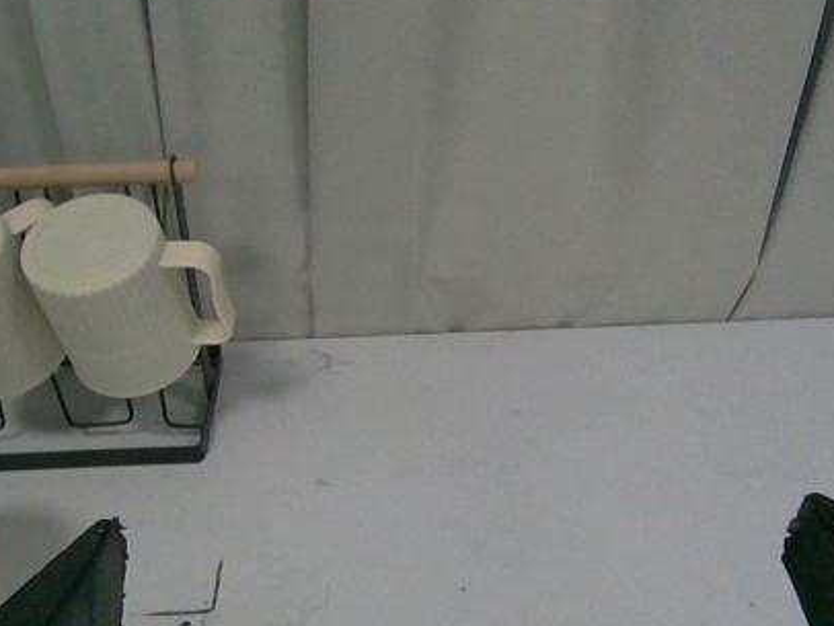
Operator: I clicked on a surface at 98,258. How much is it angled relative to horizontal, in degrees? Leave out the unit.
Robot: 28
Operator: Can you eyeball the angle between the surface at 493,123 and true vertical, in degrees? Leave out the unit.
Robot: 5
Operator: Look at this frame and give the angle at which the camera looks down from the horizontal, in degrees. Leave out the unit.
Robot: 29
